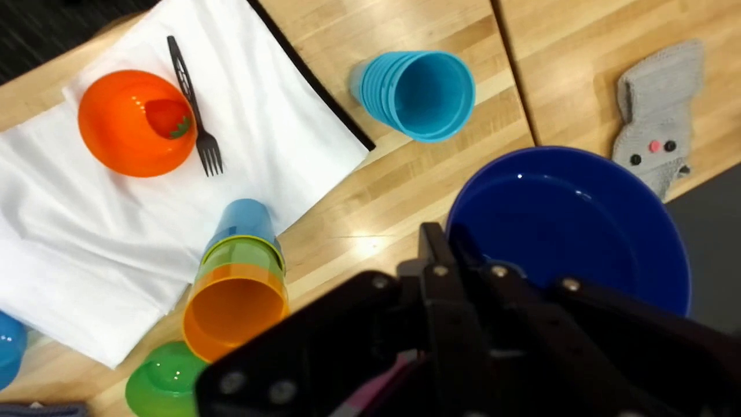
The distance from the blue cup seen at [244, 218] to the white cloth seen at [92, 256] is 207 millimeters.
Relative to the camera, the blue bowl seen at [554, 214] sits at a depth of 209 millimeters.
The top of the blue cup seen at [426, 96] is 222 millimeters above the table.
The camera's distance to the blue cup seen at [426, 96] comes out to 424 millimeters.
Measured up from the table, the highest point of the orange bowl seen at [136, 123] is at 37 millimeters.
